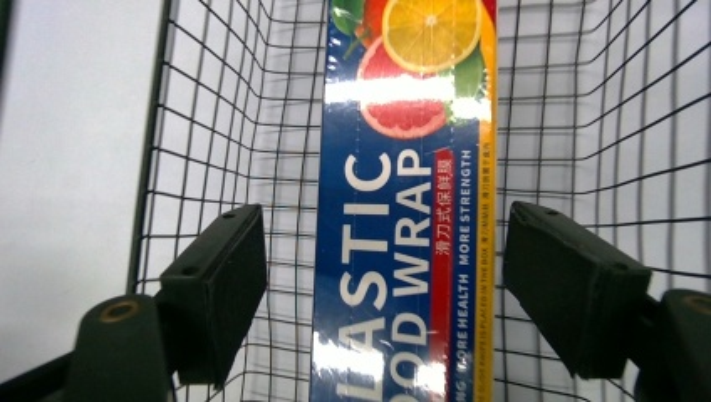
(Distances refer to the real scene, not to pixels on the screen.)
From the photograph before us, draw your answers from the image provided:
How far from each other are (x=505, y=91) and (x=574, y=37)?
0.120 feet

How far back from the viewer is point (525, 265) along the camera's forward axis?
0.285ft

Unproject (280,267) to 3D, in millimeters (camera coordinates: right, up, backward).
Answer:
(-36, -32, -176)

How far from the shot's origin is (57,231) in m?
0.207

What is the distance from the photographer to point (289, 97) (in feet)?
0.602

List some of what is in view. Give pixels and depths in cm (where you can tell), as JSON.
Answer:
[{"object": "wire basket", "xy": [210, 126]}, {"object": "box", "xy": [403, 218], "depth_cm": 10.2}]

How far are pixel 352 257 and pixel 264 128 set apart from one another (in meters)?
0.106

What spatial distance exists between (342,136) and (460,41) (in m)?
0.043

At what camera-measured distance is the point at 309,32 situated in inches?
7.25

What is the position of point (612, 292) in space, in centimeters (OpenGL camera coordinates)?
(4.4, -1.6, -6.2)

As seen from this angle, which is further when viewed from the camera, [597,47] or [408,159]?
[597,47]

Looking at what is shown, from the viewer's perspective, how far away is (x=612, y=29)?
0.153 m

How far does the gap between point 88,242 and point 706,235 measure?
29.0 centimetres

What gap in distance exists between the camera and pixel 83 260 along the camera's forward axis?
20.2 centimetres

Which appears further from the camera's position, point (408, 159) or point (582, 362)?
point (408, 159)

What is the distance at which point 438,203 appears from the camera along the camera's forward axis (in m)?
0.100

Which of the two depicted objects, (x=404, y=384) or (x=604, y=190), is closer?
(x=404, y=384)

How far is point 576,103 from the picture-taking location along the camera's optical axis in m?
0.151
